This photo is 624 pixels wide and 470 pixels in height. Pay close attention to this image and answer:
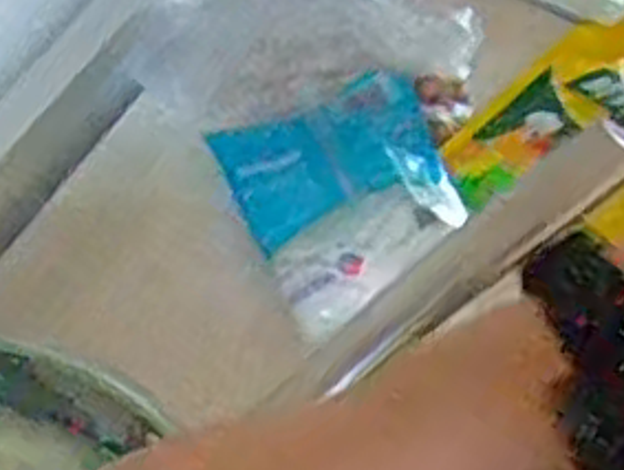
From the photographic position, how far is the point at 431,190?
2.223 ft

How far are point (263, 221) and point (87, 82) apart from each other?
0.422 ft

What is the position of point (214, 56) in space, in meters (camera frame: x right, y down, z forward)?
(-0.054, -0.099, 0.697)

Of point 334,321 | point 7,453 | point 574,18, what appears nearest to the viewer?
point 7,453

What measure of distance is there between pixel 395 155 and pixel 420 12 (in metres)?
0.082

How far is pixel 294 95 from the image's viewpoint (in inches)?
27.83

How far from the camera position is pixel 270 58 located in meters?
0.699

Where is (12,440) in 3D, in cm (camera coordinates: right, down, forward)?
(-12.5, 8.6, 53.2)

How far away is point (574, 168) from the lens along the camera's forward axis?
508mm

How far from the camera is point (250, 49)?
0.696 metres

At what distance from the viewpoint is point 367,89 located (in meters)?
0.701

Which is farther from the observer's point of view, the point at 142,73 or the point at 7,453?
the point at 142,73

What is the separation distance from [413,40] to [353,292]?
0.474 feet

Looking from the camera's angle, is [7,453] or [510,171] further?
[510,171]

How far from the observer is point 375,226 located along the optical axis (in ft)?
2.196

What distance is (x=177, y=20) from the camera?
691 millimetres

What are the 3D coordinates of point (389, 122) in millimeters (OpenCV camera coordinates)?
(42, -61, 682)

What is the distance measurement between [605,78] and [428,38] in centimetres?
10.7

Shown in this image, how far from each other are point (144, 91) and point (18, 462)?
9.88 inches

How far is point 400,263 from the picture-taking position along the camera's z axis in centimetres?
66.7

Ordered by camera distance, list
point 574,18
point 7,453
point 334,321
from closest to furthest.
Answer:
point 7,453, point 334,321, point 574,18

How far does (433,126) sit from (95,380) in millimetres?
297
